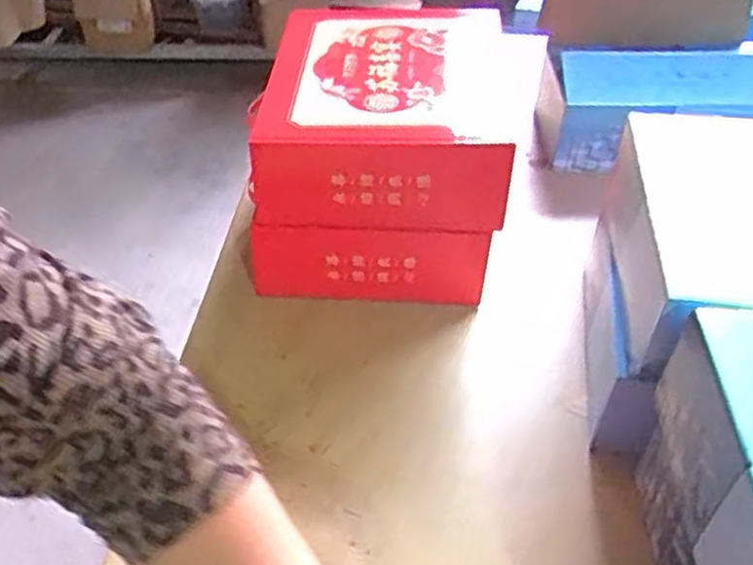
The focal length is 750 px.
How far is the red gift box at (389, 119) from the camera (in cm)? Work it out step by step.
Opposite edges: (255, 114), (530, 112)
Actual size ≈ 34.2 cm
Size in the image = √((530 − 255)² + (114 − 112)²) = 275 px
Distance = focal length × actual size ÷ size in the image = 750 × 34.2 ÷ 275 = 93.3 cm
